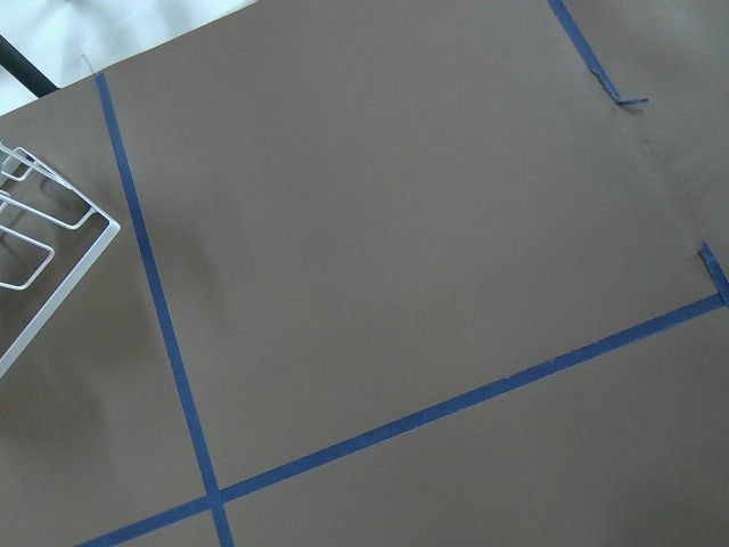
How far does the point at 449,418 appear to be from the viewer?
384 mm

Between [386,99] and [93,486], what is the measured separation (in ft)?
1.28

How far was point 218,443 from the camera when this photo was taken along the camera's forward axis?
404 millimetres

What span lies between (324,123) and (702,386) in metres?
0.35

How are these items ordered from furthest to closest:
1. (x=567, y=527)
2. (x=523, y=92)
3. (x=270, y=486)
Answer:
(x=523, y=92) > (x=270, y=486) > (x=567, y=527)

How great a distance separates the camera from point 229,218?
1.460ft

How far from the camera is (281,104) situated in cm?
46.2

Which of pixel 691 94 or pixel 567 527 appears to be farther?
pixel 691 94

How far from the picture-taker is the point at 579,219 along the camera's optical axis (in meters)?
0.40

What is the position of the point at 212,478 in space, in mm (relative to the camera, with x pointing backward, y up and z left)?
(-398, -152, 115)

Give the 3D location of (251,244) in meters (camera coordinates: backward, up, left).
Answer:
(-0.437, 0.026, 0.094)

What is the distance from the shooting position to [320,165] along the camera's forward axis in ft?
1.46

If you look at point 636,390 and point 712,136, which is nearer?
point 636,390

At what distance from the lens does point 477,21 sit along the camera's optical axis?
0.45m

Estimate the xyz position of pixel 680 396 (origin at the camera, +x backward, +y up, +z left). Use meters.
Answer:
(-0.365, -0.083, -0.218)

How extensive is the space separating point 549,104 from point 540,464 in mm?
277

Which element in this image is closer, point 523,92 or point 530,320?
point 530,320

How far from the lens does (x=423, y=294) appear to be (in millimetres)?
407

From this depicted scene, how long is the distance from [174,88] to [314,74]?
130 millimetres

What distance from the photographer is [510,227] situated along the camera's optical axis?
0.41 metres

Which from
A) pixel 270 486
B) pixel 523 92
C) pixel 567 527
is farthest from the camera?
pixel 523 92

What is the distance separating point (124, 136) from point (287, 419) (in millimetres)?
294

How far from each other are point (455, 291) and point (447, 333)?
0.108ft
